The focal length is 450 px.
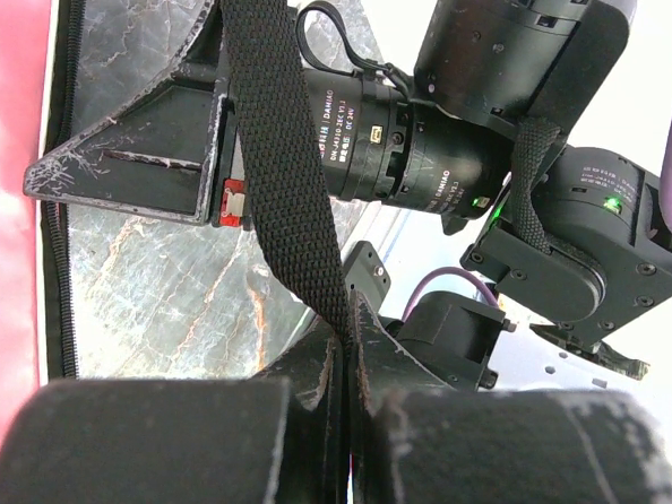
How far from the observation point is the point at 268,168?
116 mm

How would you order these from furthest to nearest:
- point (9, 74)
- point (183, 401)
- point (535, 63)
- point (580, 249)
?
point (9, 74), point (580, 249), point (535, 63), point (183, 401)

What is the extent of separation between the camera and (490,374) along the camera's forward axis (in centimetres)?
28.7

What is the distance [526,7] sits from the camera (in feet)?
0.438

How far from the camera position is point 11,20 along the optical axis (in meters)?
0.204

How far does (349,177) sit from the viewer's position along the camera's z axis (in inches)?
7.73

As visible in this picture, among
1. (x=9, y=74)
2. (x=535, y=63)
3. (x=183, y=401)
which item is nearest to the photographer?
(x=183, y=401)

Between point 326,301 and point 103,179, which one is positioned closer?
point 326,301

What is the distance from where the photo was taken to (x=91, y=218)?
23.8 centimetres

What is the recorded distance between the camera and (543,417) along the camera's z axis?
3.3cm

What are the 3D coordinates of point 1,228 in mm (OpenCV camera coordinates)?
(-154, -11, 207)

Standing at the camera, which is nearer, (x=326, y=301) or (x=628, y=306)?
(x=326, y=301)

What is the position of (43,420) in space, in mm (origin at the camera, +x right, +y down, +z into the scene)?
(-23, 13, 35)

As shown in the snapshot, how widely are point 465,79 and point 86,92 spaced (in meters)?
0.192

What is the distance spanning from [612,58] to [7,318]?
0.270 meters

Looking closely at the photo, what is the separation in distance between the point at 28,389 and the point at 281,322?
17.3 centimetres

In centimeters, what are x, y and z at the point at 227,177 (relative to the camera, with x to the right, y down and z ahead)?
(-4.5, -3.1, 18.7)

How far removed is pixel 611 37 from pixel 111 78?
23.5 centimetres

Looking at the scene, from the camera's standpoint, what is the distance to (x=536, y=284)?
0.614ft

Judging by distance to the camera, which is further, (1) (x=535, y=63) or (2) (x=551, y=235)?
(2) (x=551, y=235)

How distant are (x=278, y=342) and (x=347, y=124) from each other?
0.217 m

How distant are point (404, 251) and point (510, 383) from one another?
24.4cm

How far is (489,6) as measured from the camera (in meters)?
0.139
